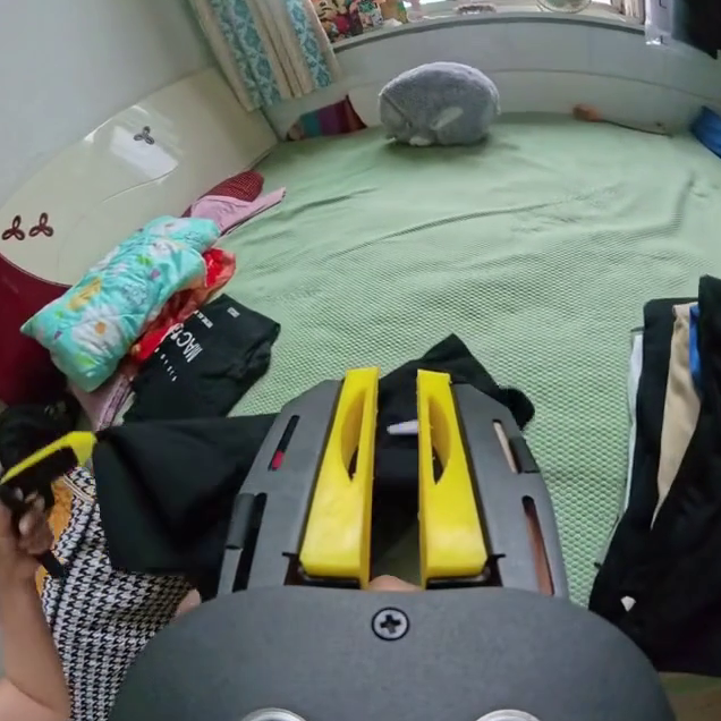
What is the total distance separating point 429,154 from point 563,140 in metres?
0.487

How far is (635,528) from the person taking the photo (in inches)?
7.54

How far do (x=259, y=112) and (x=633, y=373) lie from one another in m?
1.995

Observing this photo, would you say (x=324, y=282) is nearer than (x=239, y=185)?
Yes

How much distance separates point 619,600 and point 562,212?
70.4cm

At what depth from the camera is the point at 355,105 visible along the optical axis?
4.281ft

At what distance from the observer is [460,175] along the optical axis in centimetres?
79.6

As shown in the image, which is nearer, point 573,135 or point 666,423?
point 666,423

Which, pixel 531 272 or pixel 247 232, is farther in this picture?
pixel 247 232

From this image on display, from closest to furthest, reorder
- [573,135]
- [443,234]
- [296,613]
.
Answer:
[296,613] → [443,234] → [573,135]

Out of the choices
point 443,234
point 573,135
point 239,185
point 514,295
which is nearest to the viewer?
point 514,295

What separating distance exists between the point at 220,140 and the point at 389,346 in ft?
4.844

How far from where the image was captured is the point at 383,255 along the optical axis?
639 mm

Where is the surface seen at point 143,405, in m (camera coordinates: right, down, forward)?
(-0.504, 0.094, 0.639)

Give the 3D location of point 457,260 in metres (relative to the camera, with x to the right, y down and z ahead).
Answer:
(0.177, -0.190, 0.559)

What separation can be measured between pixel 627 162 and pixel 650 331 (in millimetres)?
797

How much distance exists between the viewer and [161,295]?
2.353 ft

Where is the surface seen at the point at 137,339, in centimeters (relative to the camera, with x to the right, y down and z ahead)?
(-56.4, -6.0, 69.9)

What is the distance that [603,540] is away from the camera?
0.772ft

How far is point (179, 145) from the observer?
108.4 cm

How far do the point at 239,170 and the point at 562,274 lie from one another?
1.545m

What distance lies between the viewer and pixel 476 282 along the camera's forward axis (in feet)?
1.652

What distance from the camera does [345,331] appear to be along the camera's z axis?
54.7 centimetres
